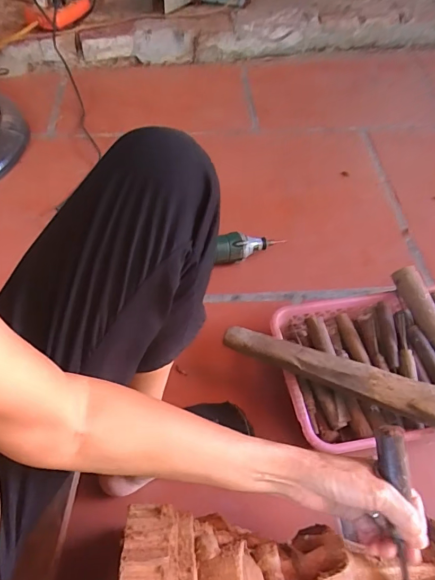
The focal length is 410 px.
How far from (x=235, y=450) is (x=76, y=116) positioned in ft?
3.460

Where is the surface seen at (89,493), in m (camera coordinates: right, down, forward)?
(-0.182, 0.290, 0.551)

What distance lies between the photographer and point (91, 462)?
32.2cm

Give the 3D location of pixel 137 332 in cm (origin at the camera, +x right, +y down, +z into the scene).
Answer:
(-7.3, 3.9, 36.5)

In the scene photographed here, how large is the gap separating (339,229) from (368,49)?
724 millimetres

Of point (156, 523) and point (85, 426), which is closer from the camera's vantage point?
point (85, 426)

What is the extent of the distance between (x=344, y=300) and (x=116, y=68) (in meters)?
1.028

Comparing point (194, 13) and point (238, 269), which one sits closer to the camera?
point (238, 269)

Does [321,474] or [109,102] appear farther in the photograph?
[109,102]

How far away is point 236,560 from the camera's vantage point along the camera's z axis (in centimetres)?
35.4

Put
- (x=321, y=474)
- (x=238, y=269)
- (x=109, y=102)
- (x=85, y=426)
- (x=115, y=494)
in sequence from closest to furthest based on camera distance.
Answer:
(x=85, y=426), (x=321, y=474), (x=115, y=494), (x=238, y=269), (x=109, y=102)

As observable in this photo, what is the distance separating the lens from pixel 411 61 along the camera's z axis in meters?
1.319

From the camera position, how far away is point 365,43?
1323mm

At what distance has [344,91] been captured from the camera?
1264 mm

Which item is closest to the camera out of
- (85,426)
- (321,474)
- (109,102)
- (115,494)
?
(85,426)

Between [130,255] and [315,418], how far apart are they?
0.381 m

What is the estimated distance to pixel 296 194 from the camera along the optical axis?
980 mm

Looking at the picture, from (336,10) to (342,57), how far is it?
4.78 inches

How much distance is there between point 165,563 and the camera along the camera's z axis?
32.6cm

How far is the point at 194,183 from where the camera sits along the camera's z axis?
0.340 meters

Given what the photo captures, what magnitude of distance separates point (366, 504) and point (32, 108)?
1.235 meters

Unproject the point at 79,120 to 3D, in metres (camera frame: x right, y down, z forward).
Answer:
(-0.365, -0.437, 1.111)

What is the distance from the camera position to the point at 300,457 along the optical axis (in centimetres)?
37.8
